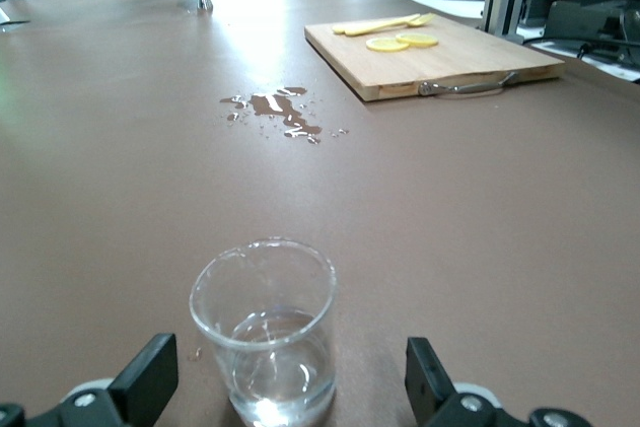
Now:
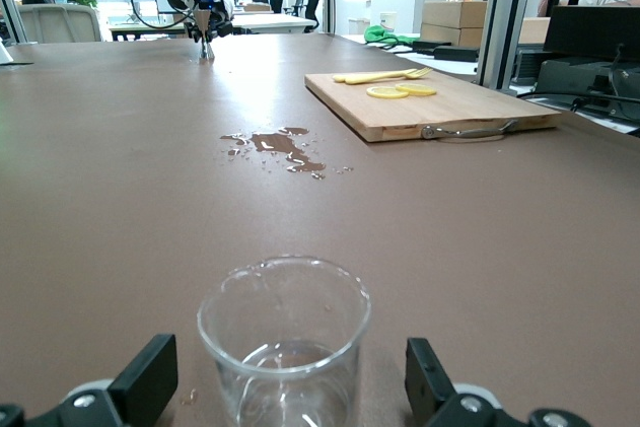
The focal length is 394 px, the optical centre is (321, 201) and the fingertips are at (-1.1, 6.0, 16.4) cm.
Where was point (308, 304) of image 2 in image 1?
[288, 277]
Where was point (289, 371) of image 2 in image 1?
[273, 343]
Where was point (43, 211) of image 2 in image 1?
[54, 185]
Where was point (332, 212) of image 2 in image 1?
[325, 178]
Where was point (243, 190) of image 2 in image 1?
[242, 157]
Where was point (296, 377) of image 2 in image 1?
[280, 345]
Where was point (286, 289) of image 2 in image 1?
[269, 265]
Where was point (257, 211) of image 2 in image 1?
[254, 179]
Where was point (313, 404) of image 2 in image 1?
[299, 358]
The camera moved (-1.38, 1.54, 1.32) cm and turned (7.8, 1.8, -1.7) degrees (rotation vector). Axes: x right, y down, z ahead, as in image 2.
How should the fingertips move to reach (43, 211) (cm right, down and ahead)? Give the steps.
Same point in image 1: (54, 185)
Lens distortion: small
With the camera's turn undone = (54, 185) rotated by (-7.8, -1.8, 1.7) degrees = (35, 231)
Shift in y = 231 - 211 = 20 px
Pixels from centre = 231 - 201 = 30 px
Depth = (focal length * move down - pixels from centre * move ahead) / shift = (394 * 1.54 - 30 * 1.32) / 20 = (606.76 - 39.6) / 20 = 567.16 / 20 = 28.4 cm
Right of the camera ≈ -20.3 cm
Down from the camera ≈ 0.7 cm
Offset = (right, down, depth) - fingertips = (-20.3, 0.7, 28.4) - (-1.1, 6.0, 16.4) = (-19.2, -5.3, 12.0) cm
Would closing now pinch that exact spot? no
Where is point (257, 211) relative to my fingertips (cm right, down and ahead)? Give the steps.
Same point in image 1: (254, 179)
Lens distortion: small
With the camera's turn undone = (254, 179) rotated by (-7.8, -1.8, 1.7) degrees = (241, 231)
Shift in y = 231 - 211 = 20 px
Pixels from centre = 231 - 201 = 30 px
Depth = (focal length * move down - pixels from centre * move ahead) / shift = (394 * 1.54 - 30 * 1.32) / 20 = (606.76 - 39.6) / 20 = 567.16 / 20 = 28.4 cm
Right of the camera = (x - centre x) * depth / focal length = (257 - 321) * 28.4 / 394 = -4.6 cm
Down from the camera = (y - centre y) * depth / focal length = (211 - 201) * 28.4 / 394 = 0.7 cm
Offset = (right, down, depth) - fingertips = (-4.6, 0.7, 28.4) - (-1.1, 6.0, 16.4) = (-3.5, -5.3, 12.0) cm
Would closing now pinch that exact spot? no
